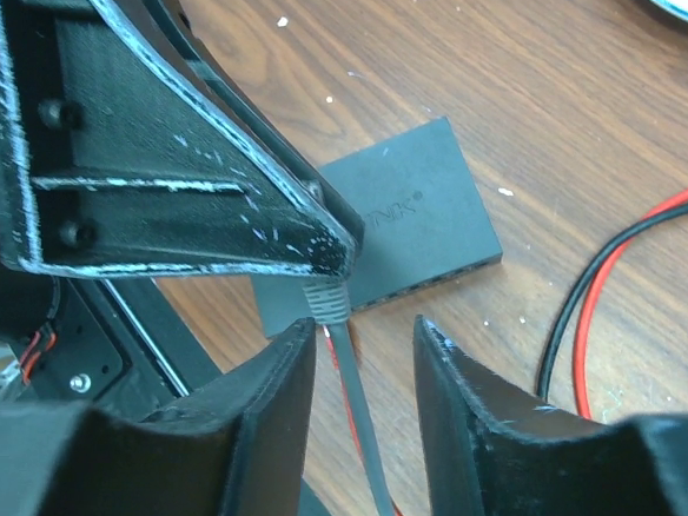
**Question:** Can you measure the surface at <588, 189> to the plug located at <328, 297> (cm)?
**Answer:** 23.0 cm

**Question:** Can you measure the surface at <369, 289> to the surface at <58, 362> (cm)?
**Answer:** 25.1 cm

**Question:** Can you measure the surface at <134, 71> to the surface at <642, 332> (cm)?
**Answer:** 28.7 cm

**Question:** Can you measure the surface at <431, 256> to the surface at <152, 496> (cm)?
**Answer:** 25.0 cm

